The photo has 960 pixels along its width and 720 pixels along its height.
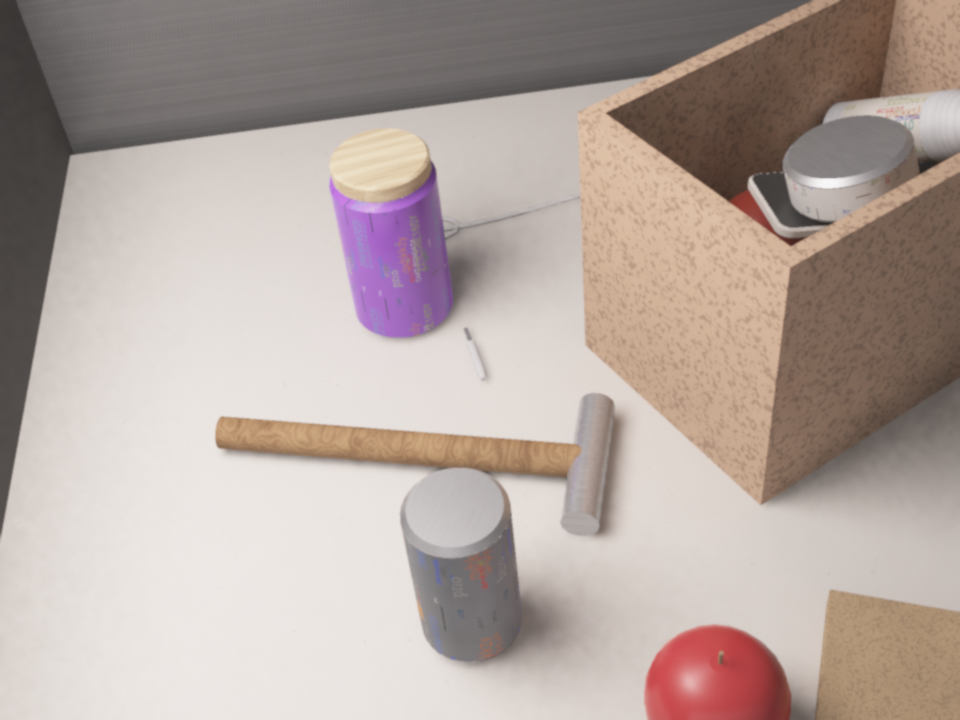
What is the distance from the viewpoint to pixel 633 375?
96.0cm

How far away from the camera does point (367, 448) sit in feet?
3.031

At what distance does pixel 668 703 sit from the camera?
28.22 inches

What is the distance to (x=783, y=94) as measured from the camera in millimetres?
946

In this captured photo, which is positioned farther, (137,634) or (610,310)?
(610,310)

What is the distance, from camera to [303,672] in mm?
822

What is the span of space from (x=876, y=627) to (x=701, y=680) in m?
0.144

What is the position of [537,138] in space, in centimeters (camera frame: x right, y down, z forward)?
(5.4, -20.8, 120.3)

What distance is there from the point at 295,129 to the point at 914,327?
0.641m

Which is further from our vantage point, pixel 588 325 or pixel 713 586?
pixel 588 325

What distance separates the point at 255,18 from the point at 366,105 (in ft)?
0.460

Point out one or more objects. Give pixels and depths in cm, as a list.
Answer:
- hammer (453,452): 91.2 cm
- can (463,563): 73.6 cm

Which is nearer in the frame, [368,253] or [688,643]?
[688,643]

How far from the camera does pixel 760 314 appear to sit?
0.776 metres

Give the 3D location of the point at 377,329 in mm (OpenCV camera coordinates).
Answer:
(-82, -24, 1022)

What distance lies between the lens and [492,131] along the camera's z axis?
1.217 meters

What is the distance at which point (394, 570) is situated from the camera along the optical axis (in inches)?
34.33

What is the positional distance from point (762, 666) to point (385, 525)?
294mm
